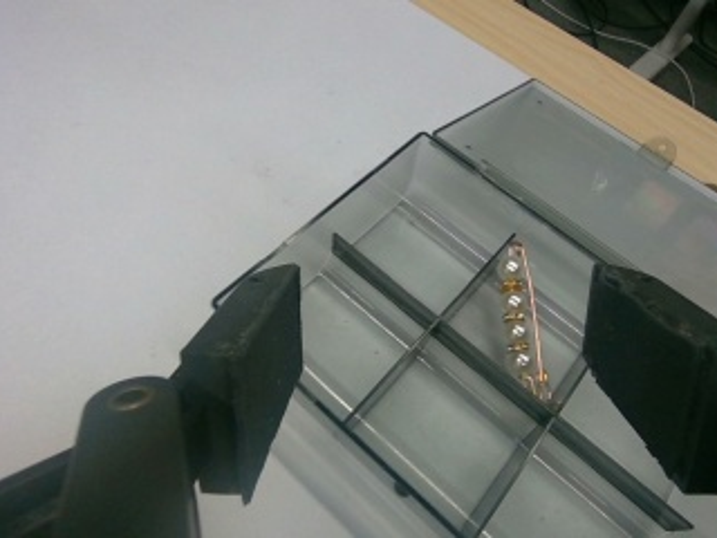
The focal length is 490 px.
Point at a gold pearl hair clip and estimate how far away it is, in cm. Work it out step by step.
Position in the image: (525, 359)
Opposite edges: (508, 248), (531, 392)
Apparent size = √((531 − 508)² + (392 − 248)²) = 146 px
Real size ≈ 6.8 cm
Distance = focal length × real size / apparent size = 490 × 6.8 / 146 = 22.8 cm
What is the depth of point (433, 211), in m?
0.255
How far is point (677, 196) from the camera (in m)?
0.284
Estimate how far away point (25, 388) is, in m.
0.192
